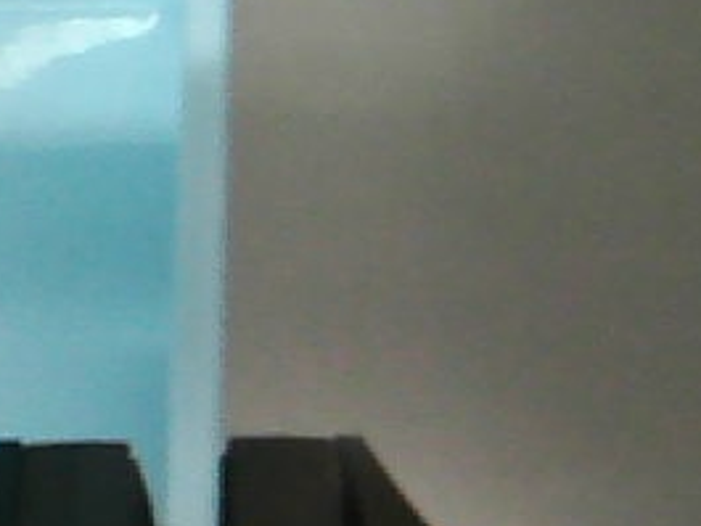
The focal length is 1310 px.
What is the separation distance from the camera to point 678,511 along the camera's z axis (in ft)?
4.410

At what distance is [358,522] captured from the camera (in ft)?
0.335

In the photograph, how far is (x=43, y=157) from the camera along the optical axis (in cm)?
28.7

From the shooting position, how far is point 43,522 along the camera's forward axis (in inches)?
3.93

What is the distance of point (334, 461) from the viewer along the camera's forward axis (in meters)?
0.109

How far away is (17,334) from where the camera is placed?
0.249 metres

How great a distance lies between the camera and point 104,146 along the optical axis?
0.294 m
